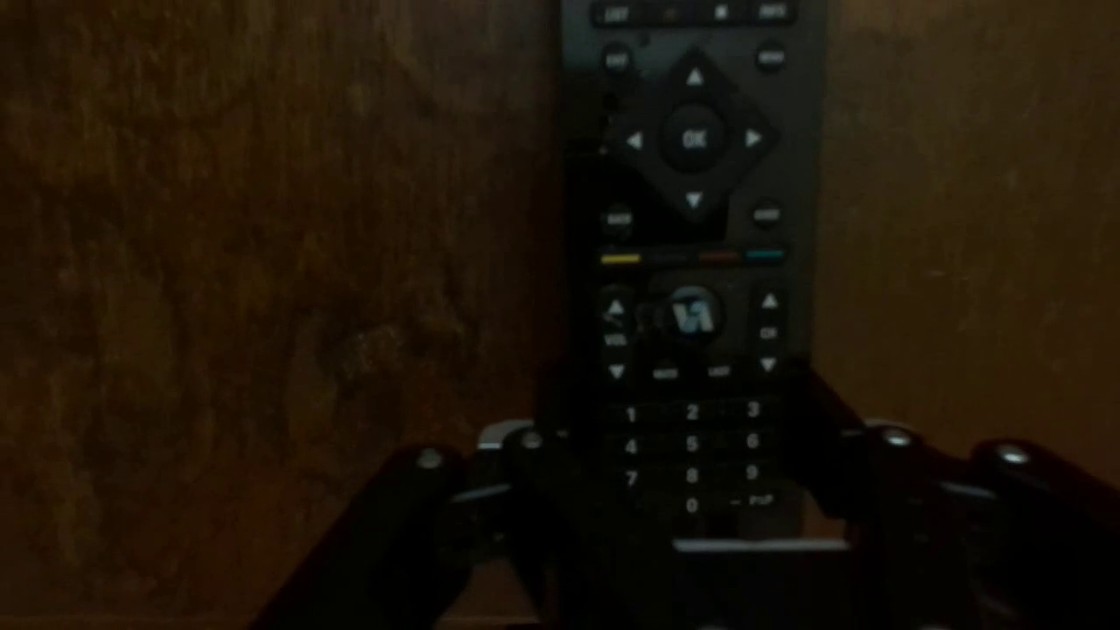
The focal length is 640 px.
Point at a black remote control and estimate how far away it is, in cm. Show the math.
Position in the image: (694, 75)
Edge pixels: (571, 265), (810, 269)
Apparent span = √((810 − 571)² + (269 − 265)²) = 239 px
Physical span ≈ 5.4 cm
Distance from the camera = focal length × physical span / apparent span = 640 × 5.4 / 239 = 14.5 cm
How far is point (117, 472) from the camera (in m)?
0.168
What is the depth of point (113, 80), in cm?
14.9
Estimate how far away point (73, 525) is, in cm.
17.0
